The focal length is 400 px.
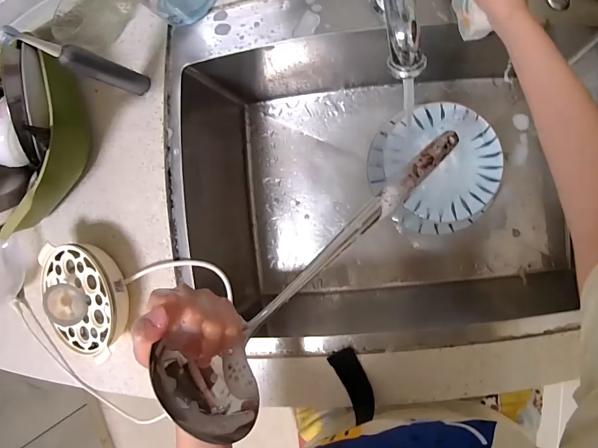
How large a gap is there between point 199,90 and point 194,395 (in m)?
0.41

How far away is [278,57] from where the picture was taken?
654mm

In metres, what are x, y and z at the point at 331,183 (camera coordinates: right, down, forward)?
(0.053, -0.066, 0.657)

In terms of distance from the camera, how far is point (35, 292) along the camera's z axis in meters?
0.61

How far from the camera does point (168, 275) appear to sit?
51.4 cm

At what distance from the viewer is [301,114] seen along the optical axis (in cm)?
66.3

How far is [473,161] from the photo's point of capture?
53.5 cm

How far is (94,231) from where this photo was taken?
54.0cm

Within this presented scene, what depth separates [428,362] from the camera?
0.42 metres

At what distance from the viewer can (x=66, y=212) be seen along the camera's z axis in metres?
0.56

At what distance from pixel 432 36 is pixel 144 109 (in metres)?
0.47

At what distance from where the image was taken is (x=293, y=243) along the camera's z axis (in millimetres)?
691

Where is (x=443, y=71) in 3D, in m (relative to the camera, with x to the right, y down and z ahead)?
(0.232, -0.259, 0.610)

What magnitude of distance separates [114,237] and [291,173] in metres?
0.31

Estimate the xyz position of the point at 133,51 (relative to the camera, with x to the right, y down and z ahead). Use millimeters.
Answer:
(-252, -243, 513)
